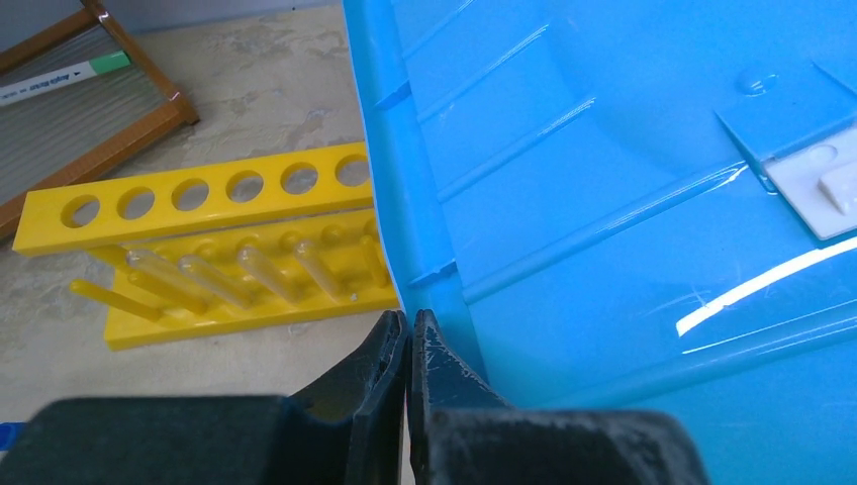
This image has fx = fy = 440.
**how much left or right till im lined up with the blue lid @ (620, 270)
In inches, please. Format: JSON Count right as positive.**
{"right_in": 2.3}

